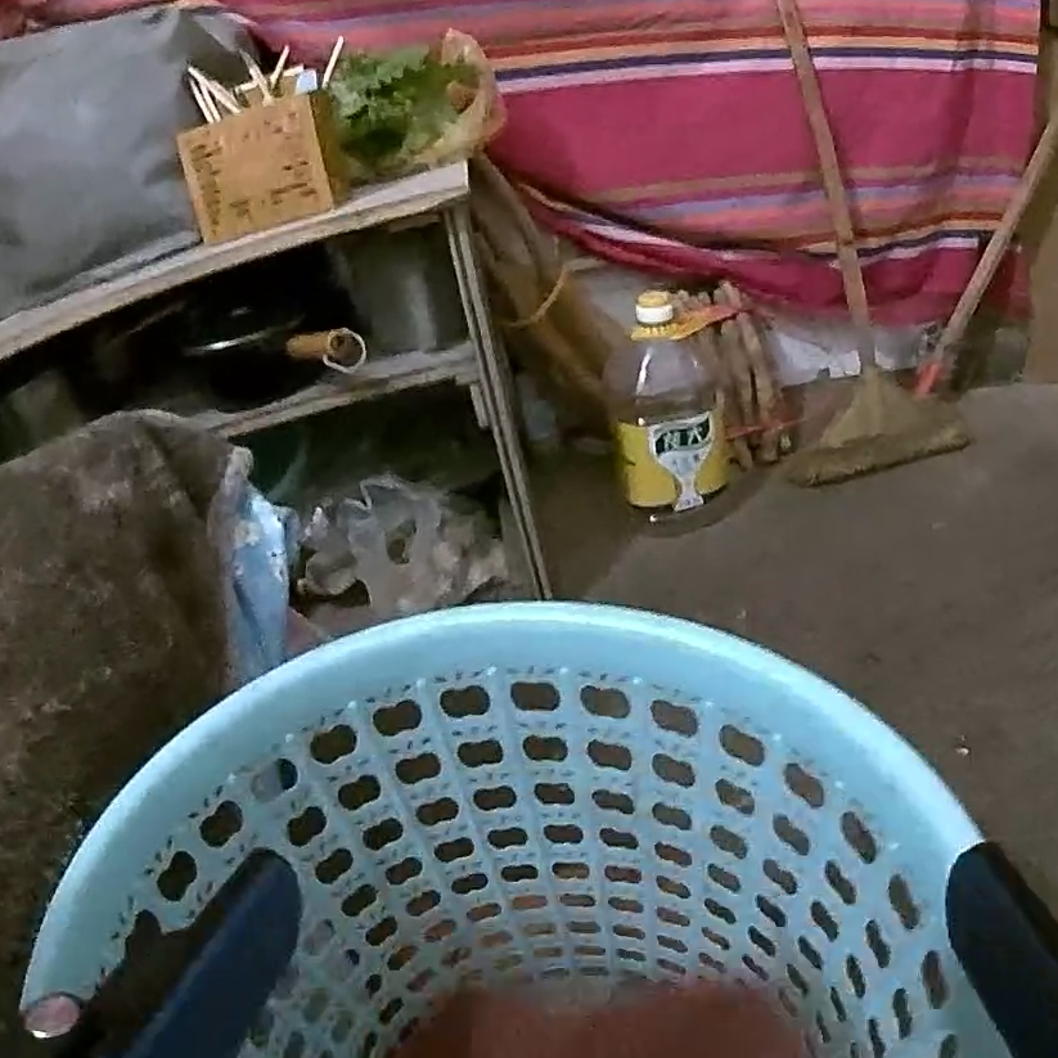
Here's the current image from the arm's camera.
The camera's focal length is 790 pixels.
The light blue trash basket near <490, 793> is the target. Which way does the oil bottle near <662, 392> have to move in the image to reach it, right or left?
left
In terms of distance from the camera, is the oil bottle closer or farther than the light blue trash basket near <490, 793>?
farther
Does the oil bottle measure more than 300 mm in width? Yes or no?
No
